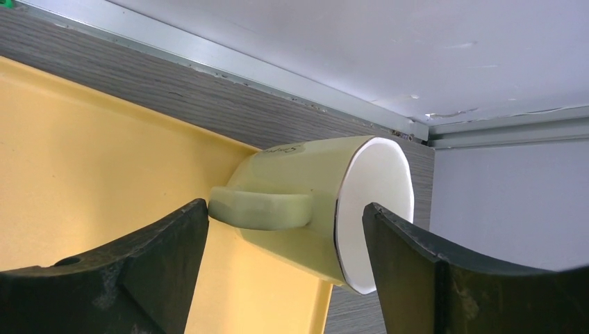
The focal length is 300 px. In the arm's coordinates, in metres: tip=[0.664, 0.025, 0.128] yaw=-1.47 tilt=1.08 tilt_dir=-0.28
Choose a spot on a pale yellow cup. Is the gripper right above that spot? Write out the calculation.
Pale yellow cup: pixel (295, 196)
Where the gripper would land: (284, 207)
Gap right in the picture: about -0.001 m
Gap up in the picture: about 0.005 m
Picture right, in the arm's axes = (cos(yaw), sin(yaw)) = (cos(-1.47), sin(-1.47)) = (0.101, -0.995)
Picture up, in the arm's axes = (-sin(yaw), cos(yaw)) = (0.995, 0.101)
Move = gap right * picture right + gap up * picture up = -0.001 * (0.101, -0.995) + 0.005 * (0.995, 0.101) = (0.005, 0.002) m
New position = tip + move = (0.664, 0.025) + (0.005, 0.002) = (0.669, 0.027) m
Distance to move = sqrt(0.005^2 + 0.002^2) = 0.005 m
Lined up (within 0.02 m)? 0.005 < 0.02, so yes
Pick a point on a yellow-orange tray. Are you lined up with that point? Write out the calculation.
Yellow-orange tray: pixel (107, 163)
Where the gripper would land: (284, 207)
Gap right in the picture: about -0.072 m
Gap up in the picture: about 0.025 m
Picture right, in the arm's axes = (cos(yaw), sin(yaw)) = (cos(-1.47), sin(-1.47)) = (0.101, -0.995)
Picture up, in the arm's axes = (-sin(yaw), cos(yaw)) = (0.995, 0.101)
Move = gap right * picture right + gap up * picture up = -0.072 * (0.101, -0.995) + 0.025 * (0.995, 0.101) = (0.018, 0.074) m
New position = tip + move = (0.664, 0.025) + (0.018, 0.074) = (0.682, 0.099) m
Distance to move = sqrt(0.018^2 + 0.074^2) = 0.076 m
Lined up (within 0.02 m)? 0.076 >= 0.02, so no
